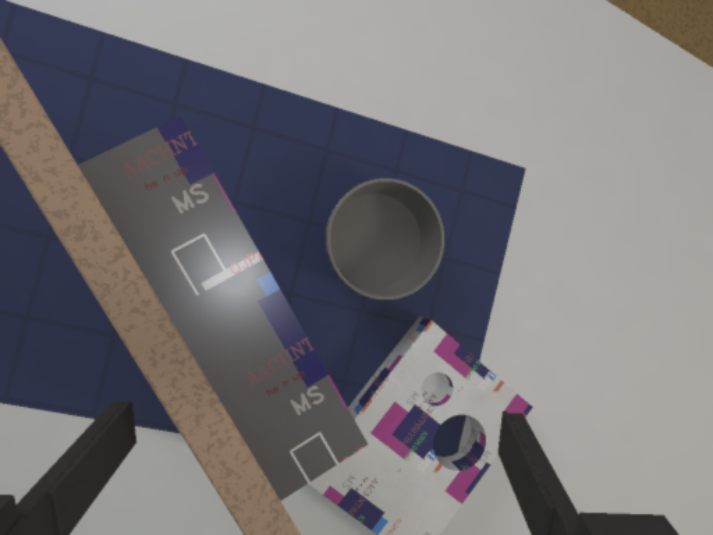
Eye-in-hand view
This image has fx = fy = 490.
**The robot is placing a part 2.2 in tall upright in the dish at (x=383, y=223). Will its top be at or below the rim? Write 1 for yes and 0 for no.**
0

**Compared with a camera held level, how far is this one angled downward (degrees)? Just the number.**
78

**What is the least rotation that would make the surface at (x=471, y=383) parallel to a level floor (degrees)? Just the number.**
0

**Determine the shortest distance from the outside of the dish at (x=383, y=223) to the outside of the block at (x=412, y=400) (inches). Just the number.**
1.0

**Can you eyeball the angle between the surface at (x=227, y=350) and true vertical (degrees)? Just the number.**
90

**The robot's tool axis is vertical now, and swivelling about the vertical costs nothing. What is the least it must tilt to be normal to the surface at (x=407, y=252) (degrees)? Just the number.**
0

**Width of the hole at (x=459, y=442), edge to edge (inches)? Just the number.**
1.5

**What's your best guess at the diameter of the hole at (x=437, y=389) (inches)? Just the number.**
0.9

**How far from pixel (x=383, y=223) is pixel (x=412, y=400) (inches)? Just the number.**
4.8

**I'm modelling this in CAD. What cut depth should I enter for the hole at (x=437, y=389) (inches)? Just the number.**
0.3

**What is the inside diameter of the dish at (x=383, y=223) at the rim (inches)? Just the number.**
2.9

